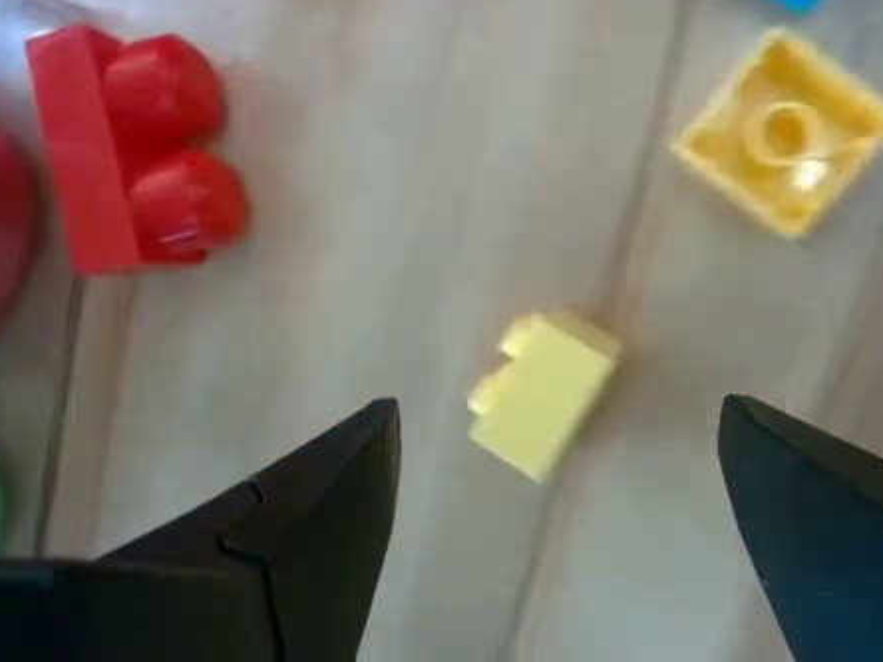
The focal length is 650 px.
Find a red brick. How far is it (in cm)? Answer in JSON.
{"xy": [132, 148], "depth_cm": 16.9}
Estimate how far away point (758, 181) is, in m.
0.135
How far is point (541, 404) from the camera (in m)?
0.144
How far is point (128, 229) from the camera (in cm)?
16.4
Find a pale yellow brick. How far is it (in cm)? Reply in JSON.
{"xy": [543, 392], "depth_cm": 14.4}
